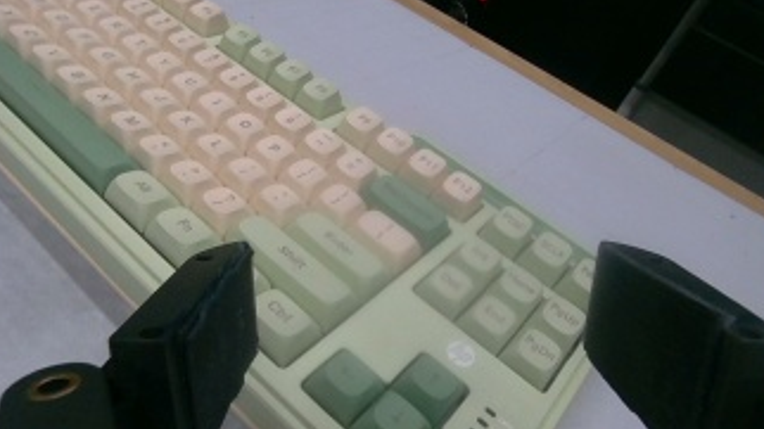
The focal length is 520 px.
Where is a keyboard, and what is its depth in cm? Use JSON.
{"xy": [183, 145], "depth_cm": 20.8}
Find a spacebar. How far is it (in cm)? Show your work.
Pixel: (65, 129)
Endpoints: (22, 117), (50, 88)
Apparent span = √((50 - 22)² + (117 - 88)²) = 40 px
Actual span ≈ 1.6 cm
Distance from the camera = focal length × actual span / apparent span = 520 × 1.6 / 40 = 20.8 cm
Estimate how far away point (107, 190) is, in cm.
18.2
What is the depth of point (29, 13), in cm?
24.3
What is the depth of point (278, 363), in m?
0.158
